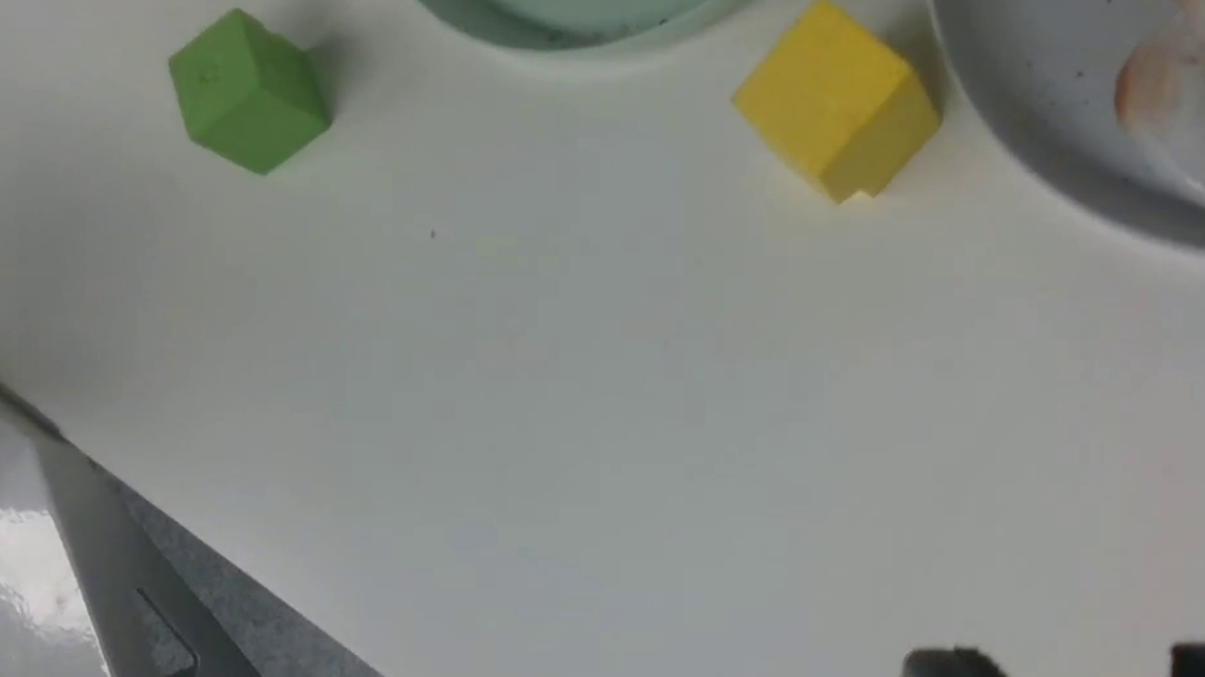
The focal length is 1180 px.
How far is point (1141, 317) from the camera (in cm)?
29.1
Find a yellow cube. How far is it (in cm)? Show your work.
Location: (831, 99)
Endpoints: (775, 48), (903, 164)
Size in the image = sqrt((903 - 775)**2 + (164 - 48)**2) = 173 px
Real size ~ 4.6 cm
Depth = focal length * real size / size in the image = 1180 * 4.6 / 173 = 31.4 cm
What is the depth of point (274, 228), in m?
0.429
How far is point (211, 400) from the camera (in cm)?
43.3
